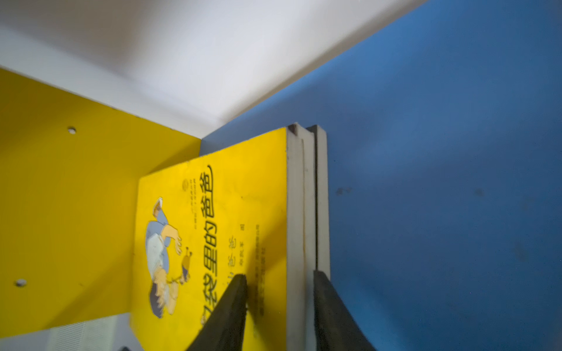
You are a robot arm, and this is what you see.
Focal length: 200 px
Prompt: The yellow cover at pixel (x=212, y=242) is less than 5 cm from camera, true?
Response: no

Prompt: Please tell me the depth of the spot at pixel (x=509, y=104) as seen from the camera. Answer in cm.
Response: 8.0 cm

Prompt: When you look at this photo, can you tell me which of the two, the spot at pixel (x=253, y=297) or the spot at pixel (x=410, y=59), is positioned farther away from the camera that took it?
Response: the spot at pixel (x=410, y=59)

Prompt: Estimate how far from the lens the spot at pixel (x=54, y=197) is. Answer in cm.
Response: 18.0 cm

